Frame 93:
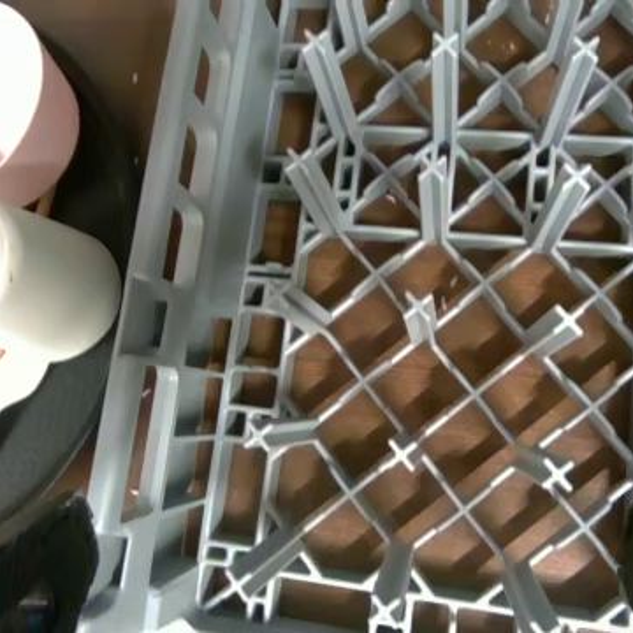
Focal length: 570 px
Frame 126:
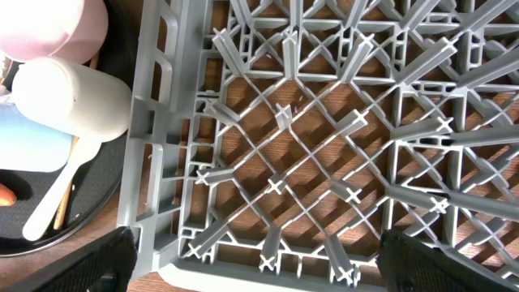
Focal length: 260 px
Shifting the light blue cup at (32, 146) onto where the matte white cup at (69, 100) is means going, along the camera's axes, 3 inches to the right, 1 inch up and 2 inches back.
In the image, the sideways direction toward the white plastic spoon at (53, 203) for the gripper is left.
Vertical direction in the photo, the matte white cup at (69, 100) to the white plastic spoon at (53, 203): down.
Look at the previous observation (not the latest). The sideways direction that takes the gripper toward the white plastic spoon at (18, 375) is left.
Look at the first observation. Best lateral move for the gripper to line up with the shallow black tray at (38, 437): left.
